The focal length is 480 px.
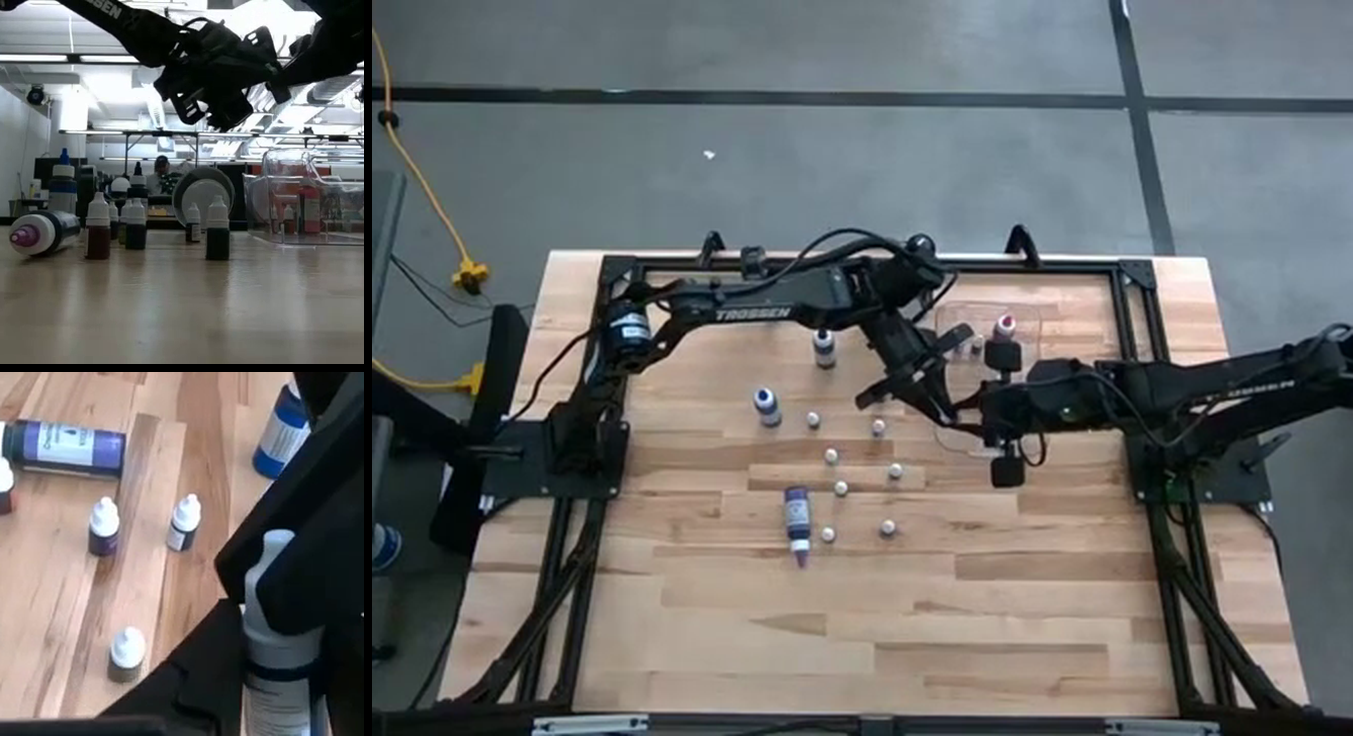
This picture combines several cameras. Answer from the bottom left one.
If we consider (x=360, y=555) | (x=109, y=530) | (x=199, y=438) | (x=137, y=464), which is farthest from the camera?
(x=199, y=438)

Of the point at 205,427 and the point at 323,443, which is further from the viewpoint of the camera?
the point at 205,427

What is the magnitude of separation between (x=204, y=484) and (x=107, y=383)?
14.0 cm

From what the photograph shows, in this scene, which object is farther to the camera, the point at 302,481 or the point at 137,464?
the point at 137,464

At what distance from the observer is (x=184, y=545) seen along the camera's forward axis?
0.344 metres

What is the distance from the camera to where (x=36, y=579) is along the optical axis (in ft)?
1.041

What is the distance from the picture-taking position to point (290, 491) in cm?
10.3

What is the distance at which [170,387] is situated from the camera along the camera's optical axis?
45.7 centimetres

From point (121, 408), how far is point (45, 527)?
144mm

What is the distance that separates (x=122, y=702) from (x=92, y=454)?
0.304 metres

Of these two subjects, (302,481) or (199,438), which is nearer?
(302,481)

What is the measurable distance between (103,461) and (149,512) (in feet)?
0.161

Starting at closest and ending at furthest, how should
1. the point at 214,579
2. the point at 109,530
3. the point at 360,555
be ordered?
the point at 360,555
the point at 109,530
the point at 214,579

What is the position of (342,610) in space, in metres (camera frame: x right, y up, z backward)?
(0.030, -0.011, -0.089)

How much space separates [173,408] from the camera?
17.34 inches

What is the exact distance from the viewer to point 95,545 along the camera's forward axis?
326 mm

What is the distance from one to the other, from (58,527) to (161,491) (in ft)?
0.271

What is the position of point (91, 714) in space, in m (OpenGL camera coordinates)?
(-0.048, -0.087, -0.275)

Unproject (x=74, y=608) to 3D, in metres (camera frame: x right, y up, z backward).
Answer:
(-0.065, -0.034, -0.310)

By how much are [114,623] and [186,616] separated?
0.046m

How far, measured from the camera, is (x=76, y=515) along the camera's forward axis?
1.152ft

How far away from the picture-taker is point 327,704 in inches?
3.62

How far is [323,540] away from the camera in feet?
0.274
